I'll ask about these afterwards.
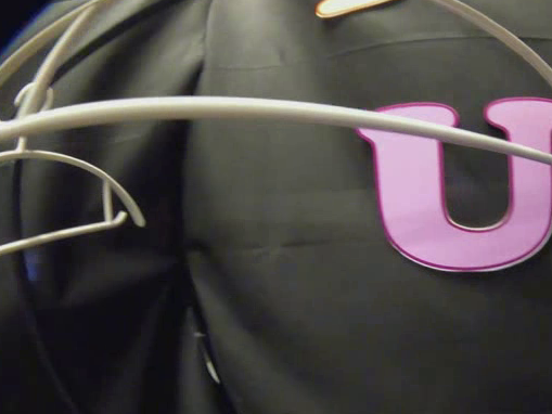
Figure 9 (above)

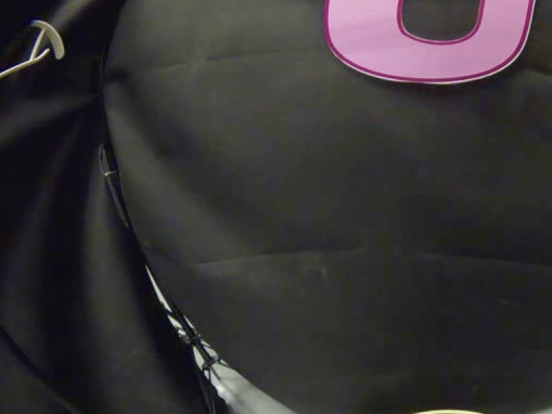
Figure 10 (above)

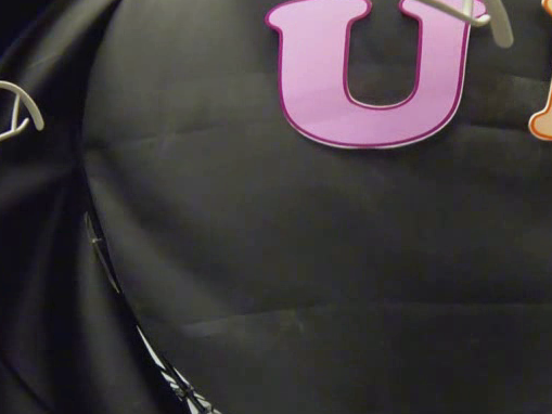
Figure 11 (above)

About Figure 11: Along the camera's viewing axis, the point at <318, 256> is 52.9 cm out.
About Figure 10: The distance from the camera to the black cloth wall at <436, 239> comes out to 46.1 cm.
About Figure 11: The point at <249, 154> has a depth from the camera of 50.7 cm.
